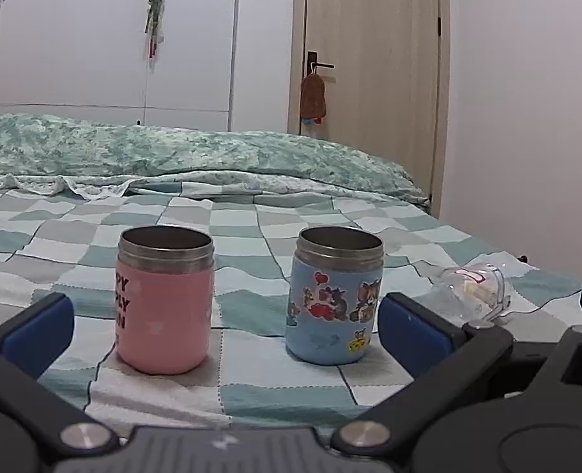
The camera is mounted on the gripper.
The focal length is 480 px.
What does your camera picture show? It shows a pink container and a blue stickered container standing on a checkered cloth, with a gripper's fingers in the foreground and a wooden door behind.
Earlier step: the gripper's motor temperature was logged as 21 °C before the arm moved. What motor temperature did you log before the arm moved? 21 °C
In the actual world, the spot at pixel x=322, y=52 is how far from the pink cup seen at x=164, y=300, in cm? 226.2 cm.
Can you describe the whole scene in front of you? Two open metal-rimmed containers, one pink with dark lettering and one light blue with cartoon stickers, stand on a checkered green, grey and white cloth. A clear plastic item lies to the right, and a bunched-up green patterned cover stretches across behind them. In the background are pale panels, a white wall and a closed wooden door with something brown hanging from its handle.
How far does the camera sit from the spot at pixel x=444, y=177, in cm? 265.9 cm.
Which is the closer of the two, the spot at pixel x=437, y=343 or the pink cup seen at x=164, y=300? The spot at pixel x=437, y=343.
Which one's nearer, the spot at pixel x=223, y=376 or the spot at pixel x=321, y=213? The spot at pixel x=223, y=376.
